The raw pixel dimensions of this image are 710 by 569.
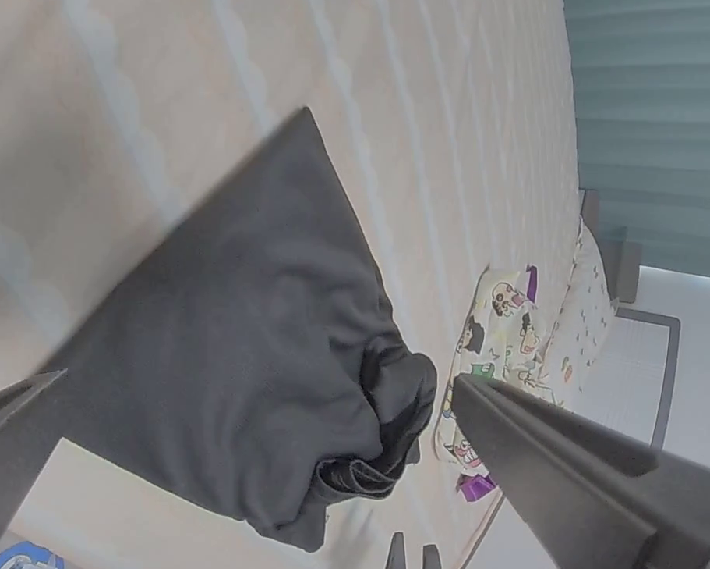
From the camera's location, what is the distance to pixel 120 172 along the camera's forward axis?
15.2cm

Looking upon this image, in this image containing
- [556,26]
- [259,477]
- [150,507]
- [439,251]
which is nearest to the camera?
[150,507]

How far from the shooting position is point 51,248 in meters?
0.14

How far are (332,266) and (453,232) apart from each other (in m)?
0.24

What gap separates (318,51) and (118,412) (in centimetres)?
23.8

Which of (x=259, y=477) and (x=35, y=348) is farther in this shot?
(x=259, y=477)

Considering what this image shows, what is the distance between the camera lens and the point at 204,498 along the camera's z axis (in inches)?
8.89

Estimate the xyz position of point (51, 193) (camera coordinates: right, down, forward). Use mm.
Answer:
(-121, -32, 130)

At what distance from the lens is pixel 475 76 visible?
0.44 m

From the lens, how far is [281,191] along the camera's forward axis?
8.55 inches

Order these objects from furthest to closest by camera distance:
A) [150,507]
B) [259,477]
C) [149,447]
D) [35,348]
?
[259,477] > [150,507] > [149,447] > [35,348]

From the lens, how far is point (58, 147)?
0.13 meters

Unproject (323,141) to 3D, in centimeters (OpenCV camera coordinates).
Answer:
(-1.8, -8.8, 24.2)

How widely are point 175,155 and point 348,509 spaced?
409mm

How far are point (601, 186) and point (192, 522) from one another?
1.91m

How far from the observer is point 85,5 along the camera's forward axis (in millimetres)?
114

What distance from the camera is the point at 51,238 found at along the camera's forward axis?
135mm

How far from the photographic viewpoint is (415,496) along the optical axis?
60.8 cm

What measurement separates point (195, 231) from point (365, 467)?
21.8 cm

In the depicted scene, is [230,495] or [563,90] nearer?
[230,495]

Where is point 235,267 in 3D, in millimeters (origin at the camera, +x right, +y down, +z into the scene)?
(-60, -8, 201)

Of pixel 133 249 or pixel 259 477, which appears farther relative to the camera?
pixel 259 477

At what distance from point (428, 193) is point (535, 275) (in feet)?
1.78
